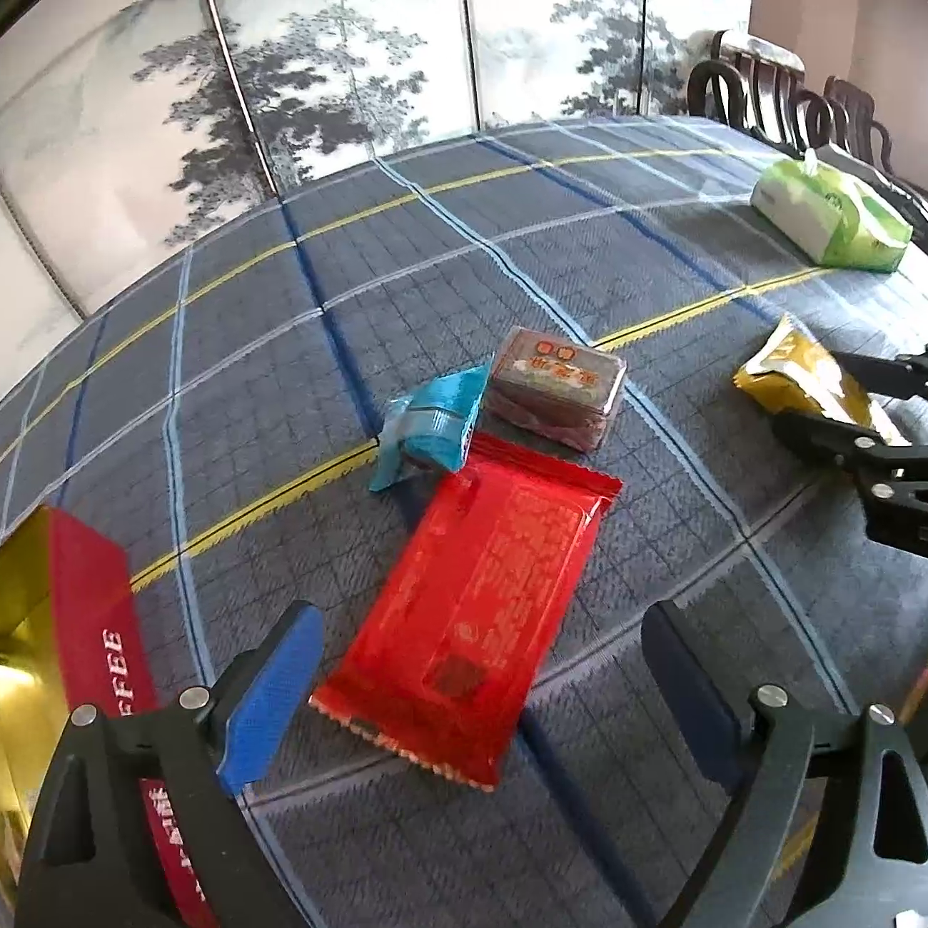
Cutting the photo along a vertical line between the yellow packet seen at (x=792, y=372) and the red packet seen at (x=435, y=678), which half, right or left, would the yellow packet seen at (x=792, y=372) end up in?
right
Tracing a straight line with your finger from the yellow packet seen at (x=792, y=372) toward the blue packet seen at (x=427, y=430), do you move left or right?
left
